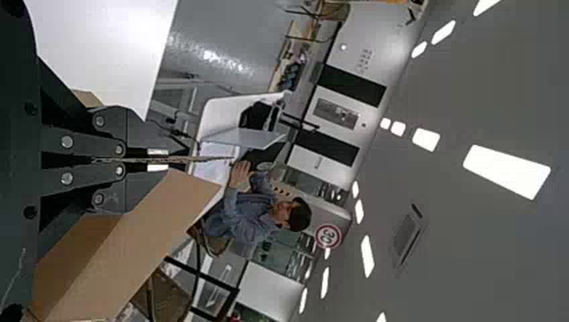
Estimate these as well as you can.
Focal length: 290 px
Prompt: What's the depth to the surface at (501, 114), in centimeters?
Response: 301.3 centimeters.

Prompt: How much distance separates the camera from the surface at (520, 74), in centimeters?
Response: 298.5 centimeters.

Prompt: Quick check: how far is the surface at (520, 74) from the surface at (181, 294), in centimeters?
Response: 372.9 centimeters.

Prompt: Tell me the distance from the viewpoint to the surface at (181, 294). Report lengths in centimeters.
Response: 181.7 centimeters.

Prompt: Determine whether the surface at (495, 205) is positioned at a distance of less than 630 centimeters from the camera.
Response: Yes.

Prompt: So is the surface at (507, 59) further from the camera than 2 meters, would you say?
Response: Yes.

